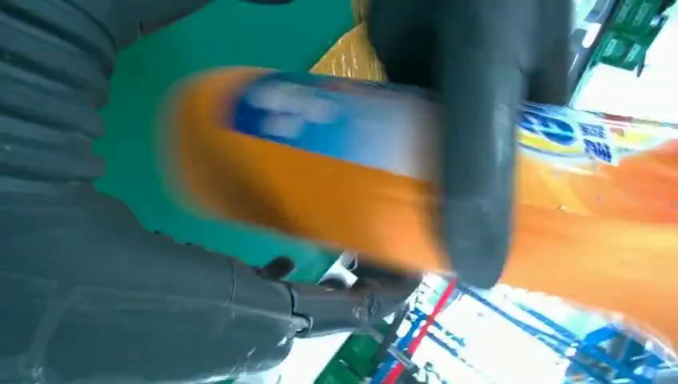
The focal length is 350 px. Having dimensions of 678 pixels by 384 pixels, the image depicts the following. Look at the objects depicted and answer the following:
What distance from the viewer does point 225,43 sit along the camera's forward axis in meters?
0.289

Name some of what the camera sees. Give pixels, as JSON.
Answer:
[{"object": "blurred bottle", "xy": [321, 175]}]

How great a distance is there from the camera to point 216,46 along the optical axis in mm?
284

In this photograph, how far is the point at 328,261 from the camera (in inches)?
28.41

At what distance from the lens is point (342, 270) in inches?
31.96

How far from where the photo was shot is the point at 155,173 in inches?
12.07

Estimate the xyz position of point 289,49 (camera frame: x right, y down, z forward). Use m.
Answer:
(-0.049, -0.145, 0.345)

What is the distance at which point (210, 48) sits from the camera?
281mm

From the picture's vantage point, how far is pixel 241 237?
17.77 inches

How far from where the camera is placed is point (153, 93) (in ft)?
0.877
